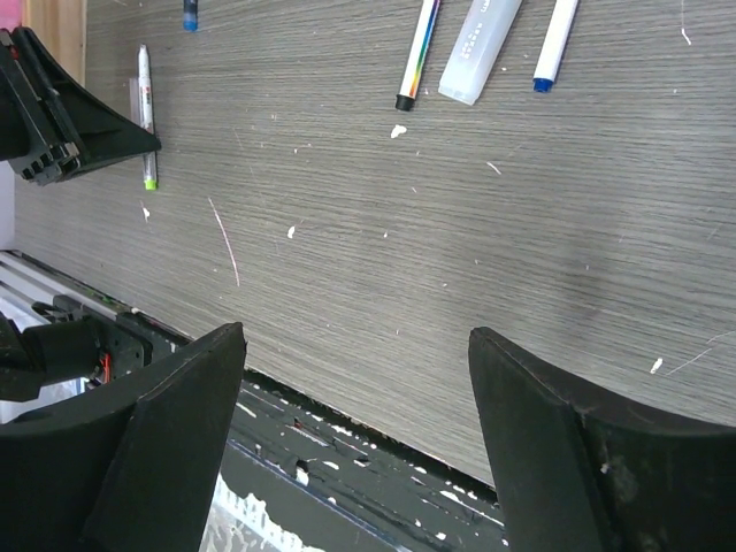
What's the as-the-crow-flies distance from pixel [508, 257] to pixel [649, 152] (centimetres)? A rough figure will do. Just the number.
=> 8
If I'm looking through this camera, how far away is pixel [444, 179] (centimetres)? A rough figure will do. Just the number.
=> 26
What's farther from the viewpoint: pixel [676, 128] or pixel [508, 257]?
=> pixel [508, 257]
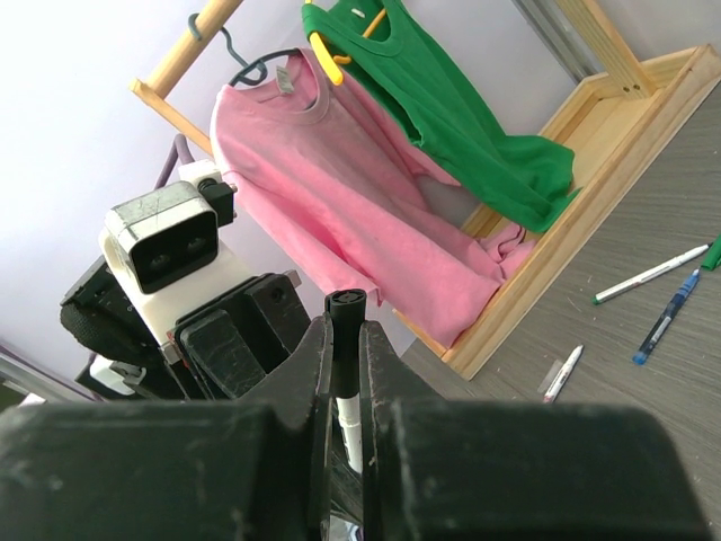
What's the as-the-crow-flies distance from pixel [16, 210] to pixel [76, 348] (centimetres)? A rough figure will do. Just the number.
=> 24
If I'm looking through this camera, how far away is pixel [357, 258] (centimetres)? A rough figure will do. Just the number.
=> 54
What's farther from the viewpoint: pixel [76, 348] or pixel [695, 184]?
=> pixel [76, 348]
